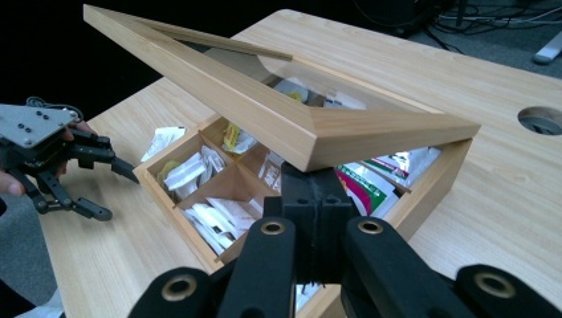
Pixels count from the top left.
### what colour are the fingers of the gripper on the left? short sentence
The fingers of the gripper on the left are black.

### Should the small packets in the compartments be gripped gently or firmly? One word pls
Gently

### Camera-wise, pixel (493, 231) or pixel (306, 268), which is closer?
pixel (306, 268)

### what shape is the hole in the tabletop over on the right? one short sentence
The hole in the tabletop is round.

